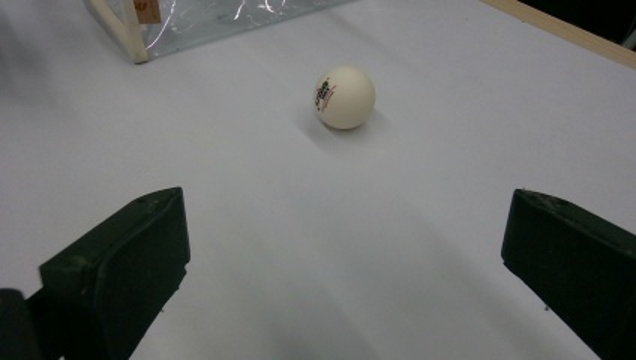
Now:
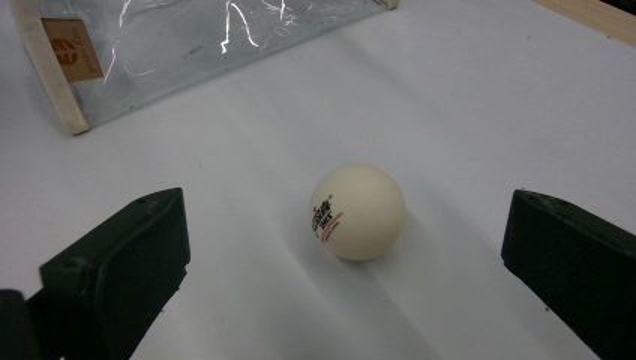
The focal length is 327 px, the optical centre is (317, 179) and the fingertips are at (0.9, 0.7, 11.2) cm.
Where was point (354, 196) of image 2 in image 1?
[343, 80]
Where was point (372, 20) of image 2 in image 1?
[354, 4]
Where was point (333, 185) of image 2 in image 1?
[330, 73]
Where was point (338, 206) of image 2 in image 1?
[333, 83]
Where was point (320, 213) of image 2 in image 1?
[321, 89]
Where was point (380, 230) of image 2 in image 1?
[359, 106]
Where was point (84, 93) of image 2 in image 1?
[147, 33]
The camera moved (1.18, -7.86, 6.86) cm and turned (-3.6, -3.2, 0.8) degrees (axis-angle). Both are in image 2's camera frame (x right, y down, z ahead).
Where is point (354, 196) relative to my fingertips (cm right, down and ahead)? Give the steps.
In image 1: (343, 80)
Lens distortion: small
Corrected for the turn = (343, 80) rotated by (3.6, 3.2, -0.8) degrees = (361, 56)
Shift in y = 56 − 196 = -140 px
Pixels from centre = 56 − 179 = -123 px
Depth = (focal length × move down − pixels from centre × move ahead) ÷ shift = (327 × (-7.86) − (-123) × 6.86) ÷ (-140) = (-2570.22 − (-843.78)) ÷ (-140) = -1726.44 ÷ (-140) = 12.3 cm
Right of the camera = (x − centre x) × depth ÷ focal length = (354 − 317) × 12.3 ÷ 327 = 1.4 cm
Down from the camera = (y − centre y) × depth ÷ focal length = (196 − 179) × 12.3 ÷ 327 = 0.6 cm
From the fingertips = (right, down, depth) − fingertips = (1.4, 0.6, 12.3) − (0.9, 0.7, 11.2) = (0.5, -0.1, 1.1) cm
Between the fingers? maybe
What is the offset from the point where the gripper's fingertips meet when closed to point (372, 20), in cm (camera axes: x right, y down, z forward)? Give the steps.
In image 1: (354, 4)
Lens distortion: small
Corrected for the turn = (354, 4) rotated by (3.6, 3.2, -0.8) degrees = (372, -26)
Shift in y = -26 − 20 = -46 px
Pixels from centre = -26 − 179 = -205 px
Depth = (focal length × move down − pixels from centre × move ahead) ÷ shift = (327 × (-7.86) − (-205) × 6.86) ÷ (-46) = (-2570.22 − (-1406.3)) ÷ (-46) = -1163.92 ÷ (-46) = 25.3 cm
Right of the camera ≈ 4.3 cm
Down from the camera ≈ -12.4 cm
From the fingertips = (right, down, depth) − fingertips = (4.3, -12.4, 25.3) − (0.9, 0.7, 11.2) = (3.4, -13.1, 14.1) cm
Between the fingers? no
